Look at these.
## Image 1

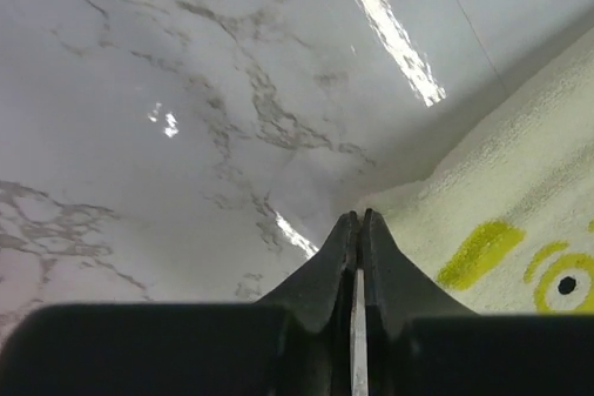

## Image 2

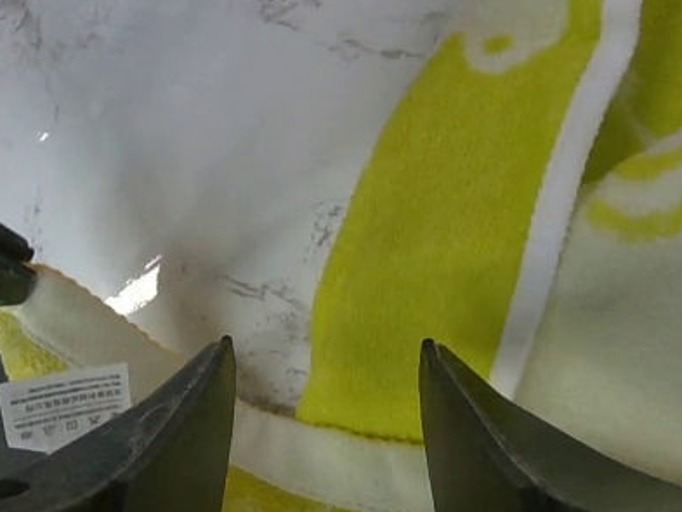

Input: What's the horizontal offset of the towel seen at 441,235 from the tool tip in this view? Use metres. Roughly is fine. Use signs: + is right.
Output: 0.03
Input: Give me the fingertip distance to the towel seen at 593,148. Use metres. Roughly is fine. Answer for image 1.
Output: 0.10
